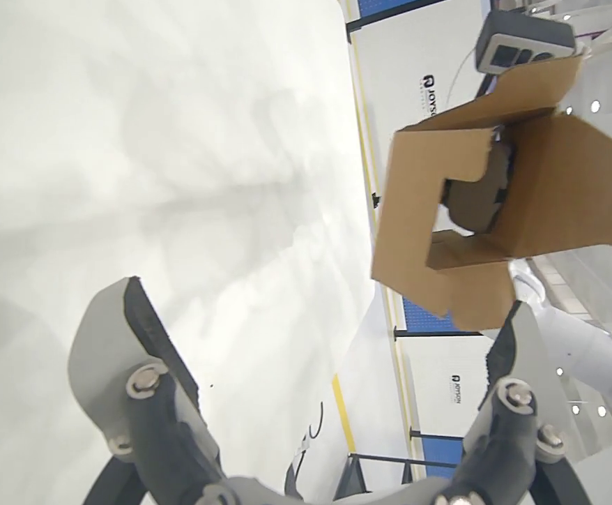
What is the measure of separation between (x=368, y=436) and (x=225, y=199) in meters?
2.635

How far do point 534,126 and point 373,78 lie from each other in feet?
10.201

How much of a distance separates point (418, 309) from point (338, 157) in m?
2.983

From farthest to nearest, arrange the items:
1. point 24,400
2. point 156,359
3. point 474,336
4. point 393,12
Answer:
point 474,336 → point 393,12 → point 24,400 → point 156,359

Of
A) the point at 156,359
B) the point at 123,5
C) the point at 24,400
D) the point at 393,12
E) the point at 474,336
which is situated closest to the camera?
the point at 156,359

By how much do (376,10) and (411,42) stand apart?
375 mm

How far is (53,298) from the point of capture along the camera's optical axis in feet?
0.550

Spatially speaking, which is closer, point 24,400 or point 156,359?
point 156,359

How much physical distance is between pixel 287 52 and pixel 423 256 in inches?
14.74

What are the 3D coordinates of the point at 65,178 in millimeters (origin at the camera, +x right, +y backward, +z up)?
(-122, -181, 38)

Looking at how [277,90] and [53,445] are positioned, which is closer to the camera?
[53,445]

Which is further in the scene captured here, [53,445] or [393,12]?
[393,12]

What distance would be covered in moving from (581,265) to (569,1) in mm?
4052

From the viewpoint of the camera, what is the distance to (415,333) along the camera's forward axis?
3334 mm

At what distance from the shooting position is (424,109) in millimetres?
2776

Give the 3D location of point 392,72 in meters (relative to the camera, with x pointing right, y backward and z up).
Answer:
(0.718, -2.825, 1.484)

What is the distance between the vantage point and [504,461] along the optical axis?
0.187ft

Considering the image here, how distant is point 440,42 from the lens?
260.4 cm

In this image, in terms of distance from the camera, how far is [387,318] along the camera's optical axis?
3.276 meters

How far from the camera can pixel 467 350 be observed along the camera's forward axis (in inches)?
124.13

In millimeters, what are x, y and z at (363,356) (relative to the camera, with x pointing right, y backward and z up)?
(446, -2523, -807)

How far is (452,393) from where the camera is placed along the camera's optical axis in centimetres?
329.8

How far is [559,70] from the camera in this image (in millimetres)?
122
